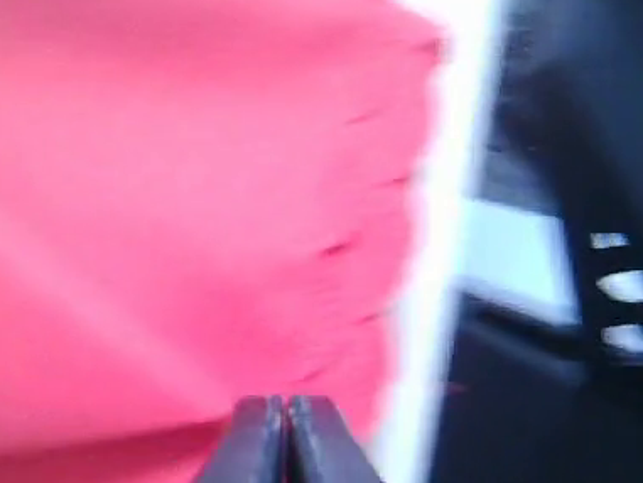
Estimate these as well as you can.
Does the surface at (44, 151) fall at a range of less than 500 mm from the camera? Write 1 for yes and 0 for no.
1

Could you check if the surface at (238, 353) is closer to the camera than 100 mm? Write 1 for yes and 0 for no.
0

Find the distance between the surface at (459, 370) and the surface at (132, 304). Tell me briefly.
Looks like 92 mm.

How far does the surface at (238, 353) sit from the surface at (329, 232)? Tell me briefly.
~40 mm

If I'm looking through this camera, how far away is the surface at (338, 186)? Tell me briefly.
Around 222 mm.

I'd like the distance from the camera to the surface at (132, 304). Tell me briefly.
209 mm.

